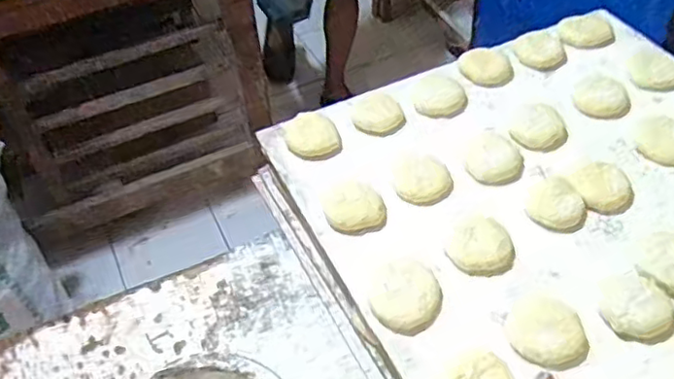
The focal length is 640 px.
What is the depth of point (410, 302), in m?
0.64
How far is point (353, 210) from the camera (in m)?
0.71
